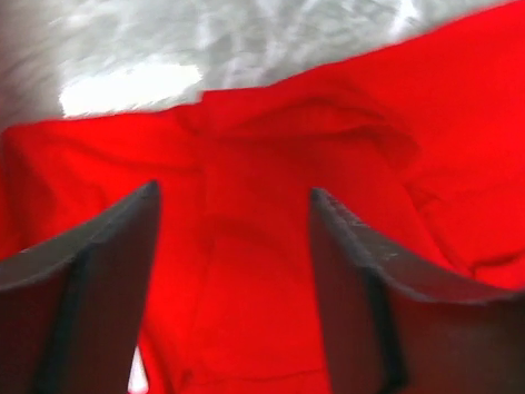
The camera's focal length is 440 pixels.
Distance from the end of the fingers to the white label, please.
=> around 17.3 centimetres
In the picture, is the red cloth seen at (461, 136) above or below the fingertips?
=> above
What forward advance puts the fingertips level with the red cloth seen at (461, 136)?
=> around 9.0 centimetres
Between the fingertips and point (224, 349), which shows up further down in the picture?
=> point (224, 349)
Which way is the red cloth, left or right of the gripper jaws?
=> right
